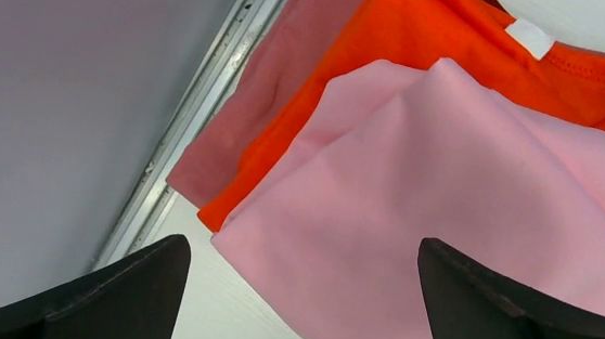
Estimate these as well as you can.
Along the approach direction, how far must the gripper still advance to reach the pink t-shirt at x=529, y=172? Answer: Measured along the approach axis, the fingertips are short of the pink t-shirt at x=529, y=172 by 45 mm.
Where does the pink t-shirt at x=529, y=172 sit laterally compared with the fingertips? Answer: For the fingers to line up with the pink t-shirt at x=529, y=172, the hand should shift 98 mm right.
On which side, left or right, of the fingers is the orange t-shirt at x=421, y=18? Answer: In the photo, the orange t-shirt at x=421, y=18 is found to the right of the gripper.
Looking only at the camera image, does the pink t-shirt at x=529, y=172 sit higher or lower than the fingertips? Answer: In the camera image, the pink t-shirt at x=529, y=172 appears higher than the fingertips.
